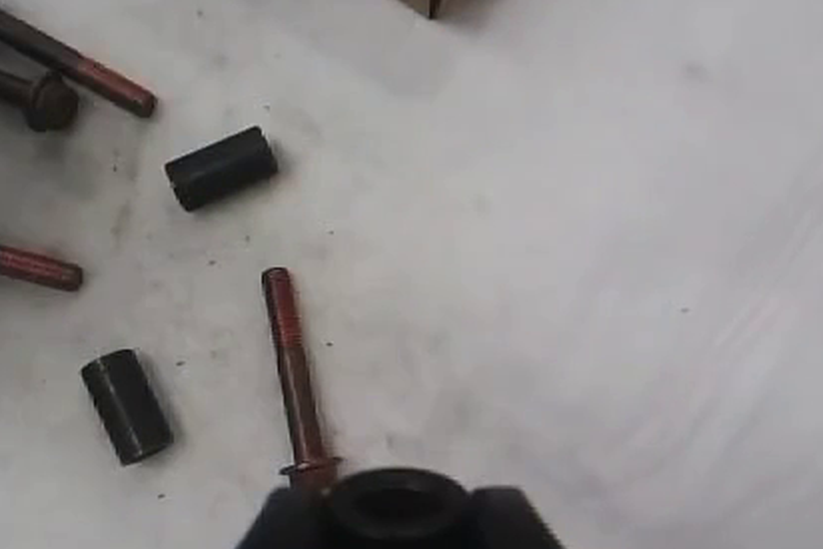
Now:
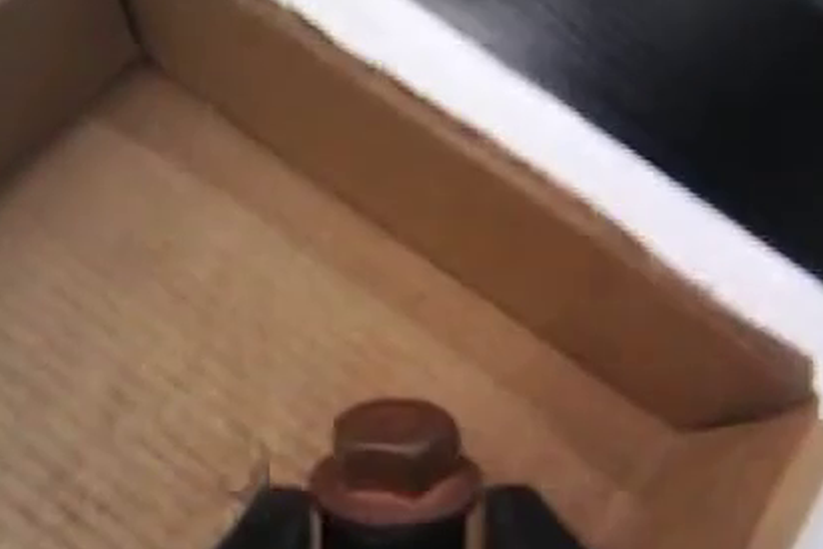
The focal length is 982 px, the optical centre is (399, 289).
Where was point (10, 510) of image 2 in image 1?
out of view
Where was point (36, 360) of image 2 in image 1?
out of view
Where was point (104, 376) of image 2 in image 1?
out of view
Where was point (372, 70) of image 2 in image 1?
out of view
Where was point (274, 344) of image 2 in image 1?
out of view
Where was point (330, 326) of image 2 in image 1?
out of view
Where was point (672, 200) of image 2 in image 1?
out of view
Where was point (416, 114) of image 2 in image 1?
out of view
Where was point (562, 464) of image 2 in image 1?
out of view
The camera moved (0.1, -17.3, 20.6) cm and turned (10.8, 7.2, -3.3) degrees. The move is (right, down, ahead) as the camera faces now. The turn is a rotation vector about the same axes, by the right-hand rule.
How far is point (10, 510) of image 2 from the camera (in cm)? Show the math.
Same point in image 1: out of view, so can't triangulate
Depth by eye ≈ 17.1 cm
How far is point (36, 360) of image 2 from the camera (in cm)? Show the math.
Same point in image 1: out of view, so can't triangulate
Depth by eye ≈ 18.0 cm
